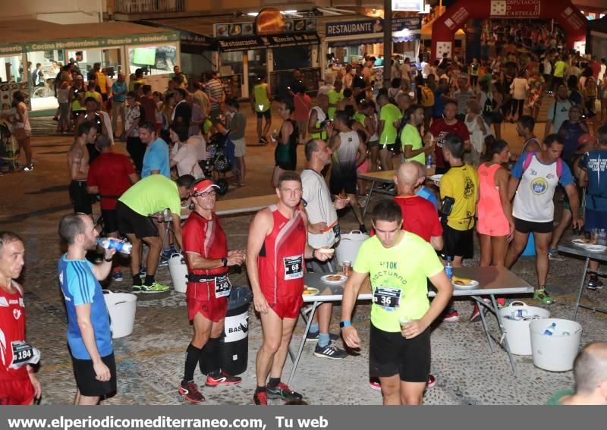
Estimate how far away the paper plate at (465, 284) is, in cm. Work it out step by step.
Opposite edges: (452, 283), (478, 284)
Actual span ≈ 22.0 cm
Span in pixels = √((478 − 452)² + (284 − 283)²) = 26 px
Focal length ≈ 860 px
Distance from the camera = focal length × actual span ÷ span in pixels = 860 × 22.0 ÷ 26 = 727.7 cm
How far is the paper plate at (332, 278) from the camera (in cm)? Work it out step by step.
Opposite edges: (321, 278), (347, 278)
Actual span ≈ 22.6 cm
Span in pixels = 347 − 321 = 26 px
Distance from the camera = focal length × actual span ÷ span in pixels = 860 × 22.6 ÷ 26 = 747.5 cm
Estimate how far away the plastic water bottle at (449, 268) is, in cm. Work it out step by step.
Opposite edges: (448, 256), (449, 279)
Actual span ≈ 19.0 cm
Span in pixels = √((449 − 448)² + (279 − 256)²) = 23 px
Distance from the camera = focal length × actual span ÷ span in pixels = 860 × 19.0 ÷ 23 = 710.4 cm
